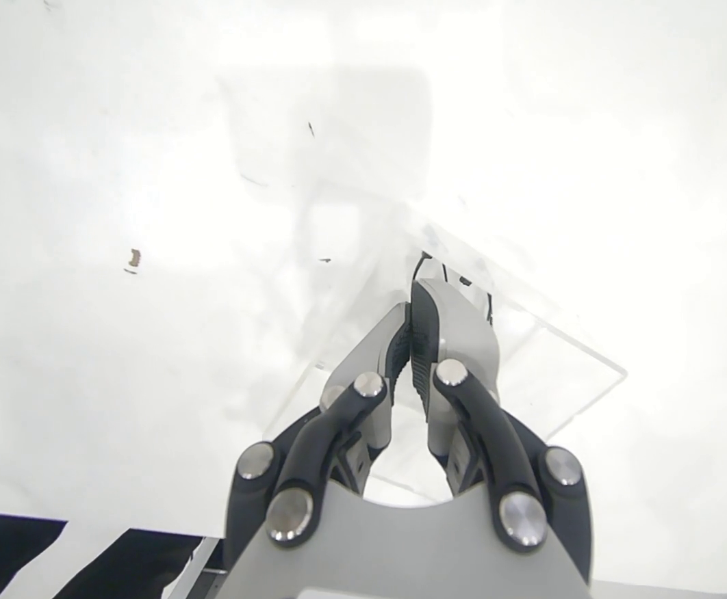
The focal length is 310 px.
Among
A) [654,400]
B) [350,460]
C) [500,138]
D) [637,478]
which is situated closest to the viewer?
[350,460]

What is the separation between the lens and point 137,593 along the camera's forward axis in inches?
27.71

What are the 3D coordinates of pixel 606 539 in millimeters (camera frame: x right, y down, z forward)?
(183, 181, 204)

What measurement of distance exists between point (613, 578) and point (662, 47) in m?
0.368

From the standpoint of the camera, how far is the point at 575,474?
59 millimetres

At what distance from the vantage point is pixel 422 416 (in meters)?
0.162

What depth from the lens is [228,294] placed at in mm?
141

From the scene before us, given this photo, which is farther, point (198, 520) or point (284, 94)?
point (198, 520)

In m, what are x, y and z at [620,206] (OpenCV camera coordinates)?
(0.098, -0.036, 0.103)

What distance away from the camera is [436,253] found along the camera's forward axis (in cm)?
12.1

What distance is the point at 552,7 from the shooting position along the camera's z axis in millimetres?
82

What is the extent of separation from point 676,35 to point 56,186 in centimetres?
21.3

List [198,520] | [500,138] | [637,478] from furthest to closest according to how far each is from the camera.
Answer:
1. [198,520]
2. [637,478]
3. [500,138]

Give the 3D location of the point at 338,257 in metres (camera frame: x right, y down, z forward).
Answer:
(-0.009, -0.017, 0.127)

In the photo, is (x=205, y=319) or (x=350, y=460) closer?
(x=350, y=460)

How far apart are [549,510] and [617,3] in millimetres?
137

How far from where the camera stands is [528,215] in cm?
10.9

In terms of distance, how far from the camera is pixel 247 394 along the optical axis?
0.167 m

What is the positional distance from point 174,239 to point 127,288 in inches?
1.33

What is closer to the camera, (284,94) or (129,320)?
(284,94)

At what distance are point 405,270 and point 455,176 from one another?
41 millimetres

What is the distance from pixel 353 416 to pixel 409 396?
0.086 m

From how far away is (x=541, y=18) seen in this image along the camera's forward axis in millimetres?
84
